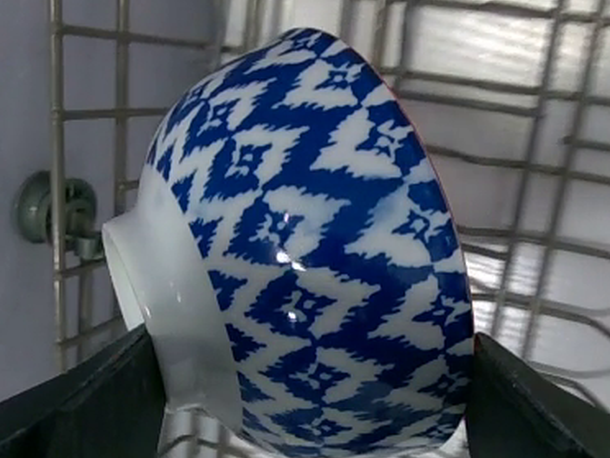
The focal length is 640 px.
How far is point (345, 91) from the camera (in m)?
0.13
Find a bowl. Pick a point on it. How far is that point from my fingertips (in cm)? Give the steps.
Where the fingertips would meet: pixel (319, 343), depth ≈ 14.9 cm
Bowl: pixel (287, 261), depth ≈ 11.8 cm
Ahead = object depth − fingertip depth = 11.8 − 14.9 = -3.1 cm
Right of the fingertips ≈ -0.5 cm
Down from the fingertips ≈ -1.9 cm
Straight-line distance = √(ahead² + right² + down²) = √((-3.1)² + (-0.5)² + (-1.9)²) = 3.7 cm
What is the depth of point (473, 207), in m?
0.27
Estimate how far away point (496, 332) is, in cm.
28.2
